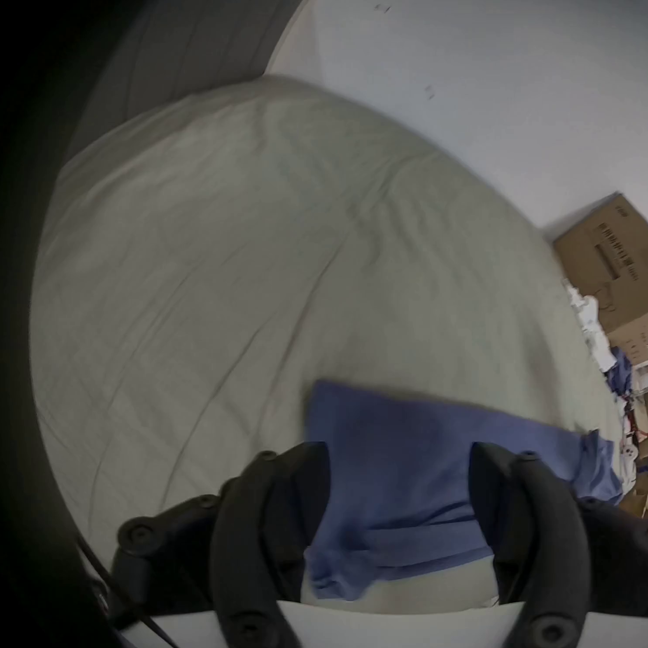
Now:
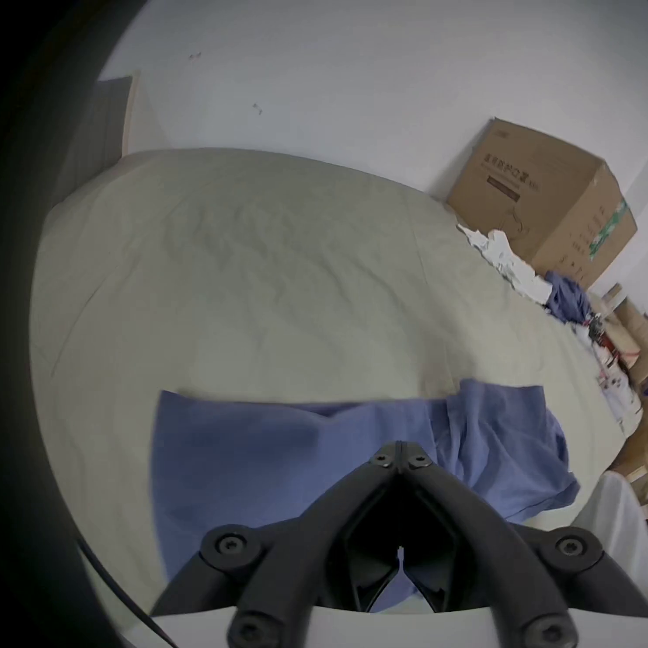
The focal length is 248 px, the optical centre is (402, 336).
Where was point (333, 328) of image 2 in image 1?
[523, 370]
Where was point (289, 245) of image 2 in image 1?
[489, 279]
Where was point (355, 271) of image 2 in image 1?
[526, 321]
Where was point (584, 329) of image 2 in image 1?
[623, 402]
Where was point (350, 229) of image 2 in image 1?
[515, 273]
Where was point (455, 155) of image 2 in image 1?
[576, 209]
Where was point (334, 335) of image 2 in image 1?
[524, 375]
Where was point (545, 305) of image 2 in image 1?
[605, 373]
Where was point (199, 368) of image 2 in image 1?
[466, 386]
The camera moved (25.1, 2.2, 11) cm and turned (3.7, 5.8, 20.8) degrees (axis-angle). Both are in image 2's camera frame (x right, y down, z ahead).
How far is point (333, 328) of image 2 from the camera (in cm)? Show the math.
Match in image 1: (523, 370)
Lens distortion: too large to triangulate
Depth: about 27.8 cm
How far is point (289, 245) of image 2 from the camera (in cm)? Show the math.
Match in image 1: (489, 279)
Lens distortion: too large to triangulate
Depth: about 34.4 cm
